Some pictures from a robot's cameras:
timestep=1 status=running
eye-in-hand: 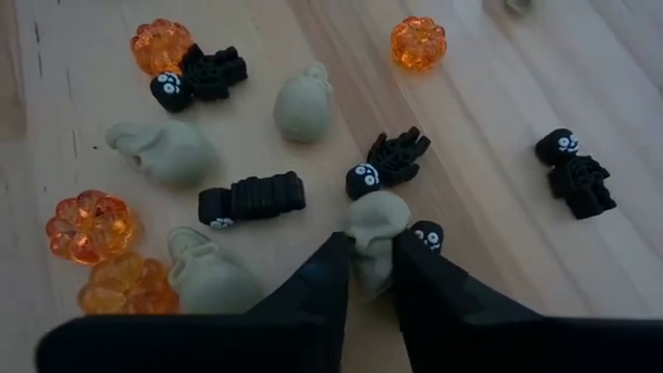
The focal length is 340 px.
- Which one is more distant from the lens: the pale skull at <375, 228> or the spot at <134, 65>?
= spot at <134, 65>
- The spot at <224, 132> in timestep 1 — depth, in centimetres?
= 12.7
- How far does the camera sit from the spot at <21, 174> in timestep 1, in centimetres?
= 11.4
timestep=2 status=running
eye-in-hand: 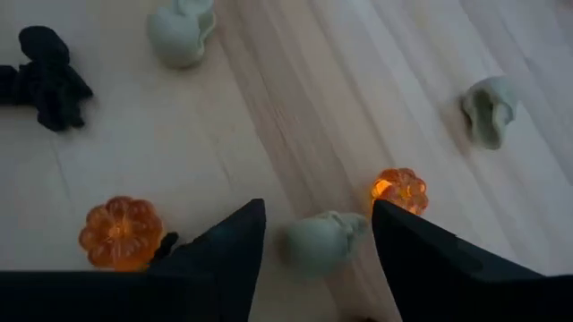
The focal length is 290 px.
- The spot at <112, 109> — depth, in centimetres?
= 10.4
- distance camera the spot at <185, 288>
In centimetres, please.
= 4.6
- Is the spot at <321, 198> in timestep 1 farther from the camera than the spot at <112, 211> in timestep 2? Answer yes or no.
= Yes
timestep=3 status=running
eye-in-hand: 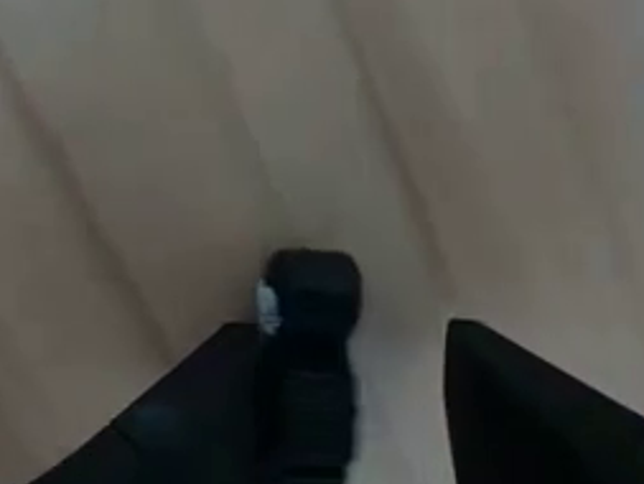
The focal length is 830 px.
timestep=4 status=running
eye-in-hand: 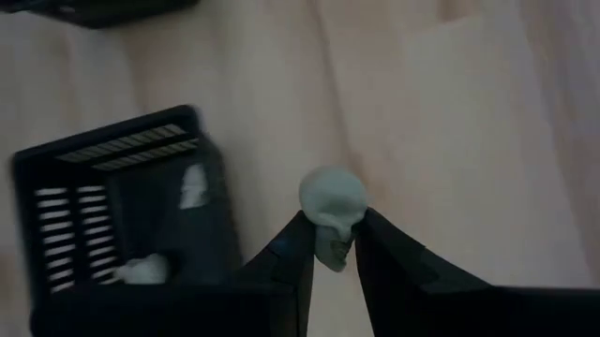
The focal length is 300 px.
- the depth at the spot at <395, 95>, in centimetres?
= 18.8
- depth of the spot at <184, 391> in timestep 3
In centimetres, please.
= 8.2
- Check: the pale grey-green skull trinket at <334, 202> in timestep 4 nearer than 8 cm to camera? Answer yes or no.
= No
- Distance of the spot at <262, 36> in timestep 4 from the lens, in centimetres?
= 20.2
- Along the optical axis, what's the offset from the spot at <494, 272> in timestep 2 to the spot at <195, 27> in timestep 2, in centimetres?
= 5.5
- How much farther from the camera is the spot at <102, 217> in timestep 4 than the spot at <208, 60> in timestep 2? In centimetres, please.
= 8.6
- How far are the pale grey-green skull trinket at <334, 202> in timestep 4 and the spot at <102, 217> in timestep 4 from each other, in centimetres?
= 17.6
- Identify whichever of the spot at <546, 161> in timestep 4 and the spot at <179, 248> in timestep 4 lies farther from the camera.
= spot at <179, 248> in timestep 4
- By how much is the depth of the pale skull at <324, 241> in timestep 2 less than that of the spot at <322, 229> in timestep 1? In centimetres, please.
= 2.6
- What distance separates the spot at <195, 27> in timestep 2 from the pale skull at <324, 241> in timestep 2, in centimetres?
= 9.3
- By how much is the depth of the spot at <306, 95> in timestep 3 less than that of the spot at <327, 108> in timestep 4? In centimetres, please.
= 8.6
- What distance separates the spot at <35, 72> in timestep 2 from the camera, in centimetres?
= 9.3
